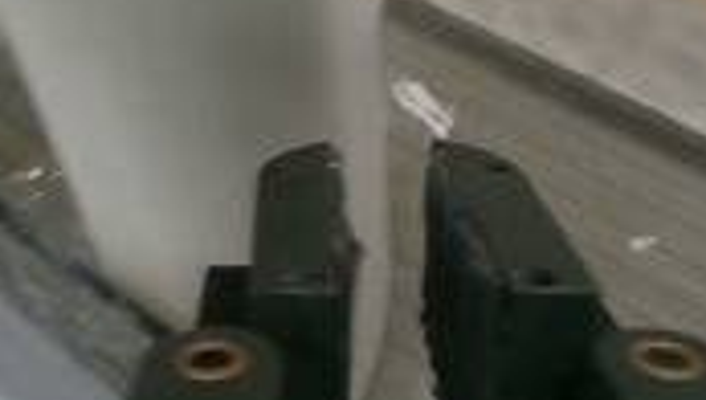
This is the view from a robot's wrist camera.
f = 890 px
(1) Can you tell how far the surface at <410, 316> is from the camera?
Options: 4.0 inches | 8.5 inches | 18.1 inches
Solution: 8.5 inches
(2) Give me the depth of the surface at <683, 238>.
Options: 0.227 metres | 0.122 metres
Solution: 0.227 metres
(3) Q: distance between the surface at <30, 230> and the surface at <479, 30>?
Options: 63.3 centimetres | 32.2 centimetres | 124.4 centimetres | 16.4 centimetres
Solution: 16.4 centimetres
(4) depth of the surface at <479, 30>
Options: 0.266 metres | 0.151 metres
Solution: 0.266 metres
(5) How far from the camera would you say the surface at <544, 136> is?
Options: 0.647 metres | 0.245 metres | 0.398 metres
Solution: 0.245 metres
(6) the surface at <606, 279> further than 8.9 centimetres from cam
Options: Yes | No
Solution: Yes
